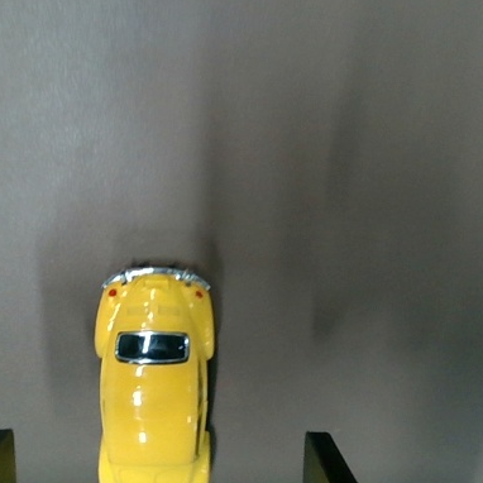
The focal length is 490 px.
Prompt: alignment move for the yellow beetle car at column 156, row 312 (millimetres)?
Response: left 3 / up 40

